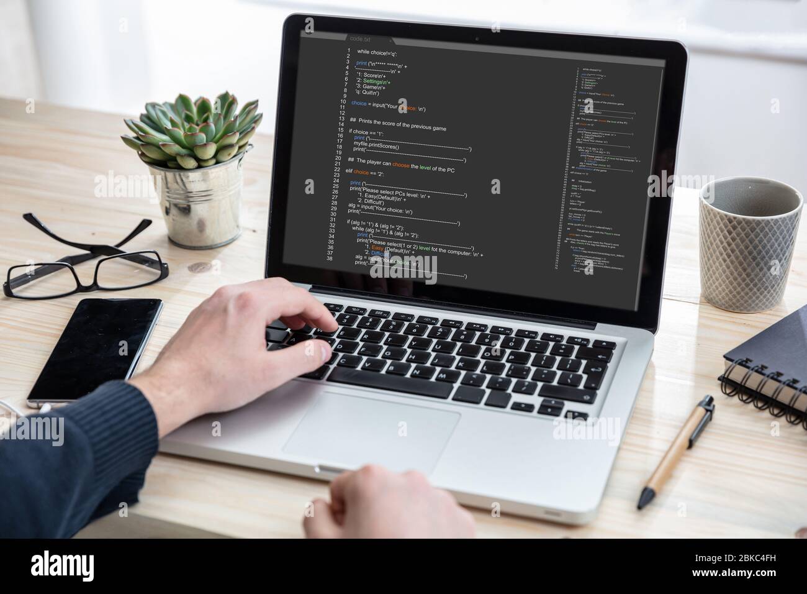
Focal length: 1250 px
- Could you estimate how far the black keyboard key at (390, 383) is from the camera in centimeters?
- 90.3 centimeters
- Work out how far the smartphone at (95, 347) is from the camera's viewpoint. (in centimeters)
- 97.1 centimeters
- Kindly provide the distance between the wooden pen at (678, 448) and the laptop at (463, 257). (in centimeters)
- 23.3 centimeters
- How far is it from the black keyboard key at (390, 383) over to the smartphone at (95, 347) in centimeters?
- 24.2 centimeters
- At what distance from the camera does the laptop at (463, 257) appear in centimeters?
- 97.8 centimeters
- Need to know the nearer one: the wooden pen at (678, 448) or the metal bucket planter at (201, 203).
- the wooden pen
